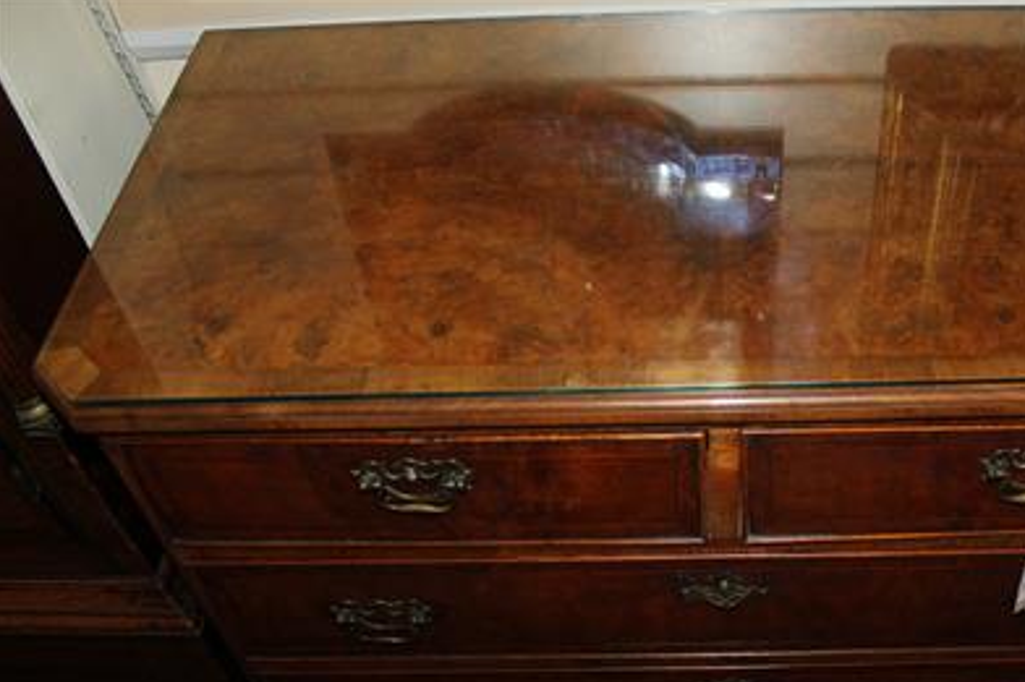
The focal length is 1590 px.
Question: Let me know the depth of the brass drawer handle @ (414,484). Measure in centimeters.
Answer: 111 centimeters

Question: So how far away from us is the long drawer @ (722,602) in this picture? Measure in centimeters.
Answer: 121 centimeters

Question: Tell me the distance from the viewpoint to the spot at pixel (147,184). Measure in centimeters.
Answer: 119 centimeters

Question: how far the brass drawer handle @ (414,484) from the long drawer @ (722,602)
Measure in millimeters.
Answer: 253 millimeters

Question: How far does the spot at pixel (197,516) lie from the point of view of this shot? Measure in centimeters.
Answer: 115 centimeters

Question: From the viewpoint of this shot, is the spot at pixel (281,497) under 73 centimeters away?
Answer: no

